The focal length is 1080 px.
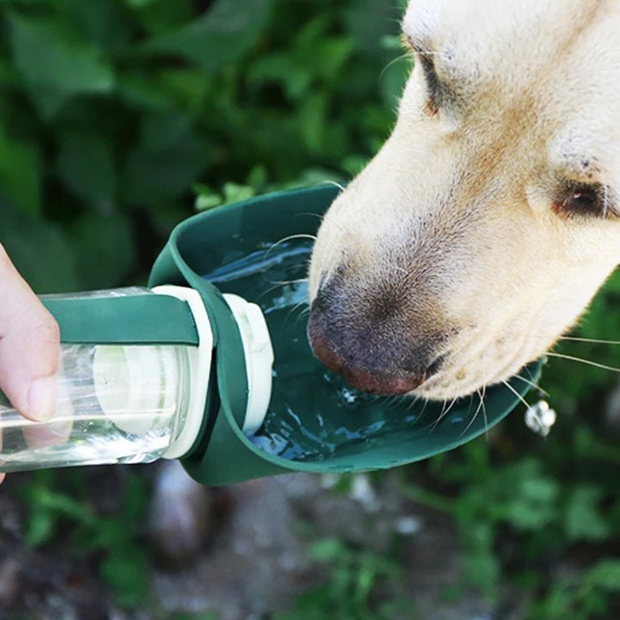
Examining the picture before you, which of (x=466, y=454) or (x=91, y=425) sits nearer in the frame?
(x=91, y=425)

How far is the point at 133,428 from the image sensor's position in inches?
58.8

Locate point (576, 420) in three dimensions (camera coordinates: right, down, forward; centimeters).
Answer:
(66, 27, 266)

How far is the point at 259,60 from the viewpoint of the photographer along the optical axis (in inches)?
106

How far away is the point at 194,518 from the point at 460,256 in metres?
1.23

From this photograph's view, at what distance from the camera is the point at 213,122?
2.73 metres

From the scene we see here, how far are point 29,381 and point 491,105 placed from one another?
73 cm

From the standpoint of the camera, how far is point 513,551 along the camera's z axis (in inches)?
100

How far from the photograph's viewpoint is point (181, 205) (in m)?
2.71

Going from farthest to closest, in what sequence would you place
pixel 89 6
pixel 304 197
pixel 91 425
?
pixel 89 6 → pixel 304 197 → pixel 91 425

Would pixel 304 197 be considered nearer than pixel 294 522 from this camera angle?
Yes

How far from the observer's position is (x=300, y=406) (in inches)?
64.7

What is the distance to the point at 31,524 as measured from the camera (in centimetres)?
242

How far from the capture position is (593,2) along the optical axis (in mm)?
1396

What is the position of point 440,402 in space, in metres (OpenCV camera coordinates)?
(0.20, 0.14, 1.67)

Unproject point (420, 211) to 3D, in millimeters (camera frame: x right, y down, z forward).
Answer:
(162, -143, 1568)

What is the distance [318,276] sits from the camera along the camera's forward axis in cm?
162

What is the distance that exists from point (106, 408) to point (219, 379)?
7.8 inches

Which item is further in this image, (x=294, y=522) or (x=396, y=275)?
(x=294, y=522)

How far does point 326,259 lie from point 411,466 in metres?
1.11

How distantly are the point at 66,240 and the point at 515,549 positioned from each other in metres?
1.27

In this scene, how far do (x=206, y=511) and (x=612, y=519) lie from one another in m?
0.95

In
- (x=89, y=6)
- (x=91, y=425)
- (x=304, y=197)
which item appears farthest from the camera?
(x=89, y=6)
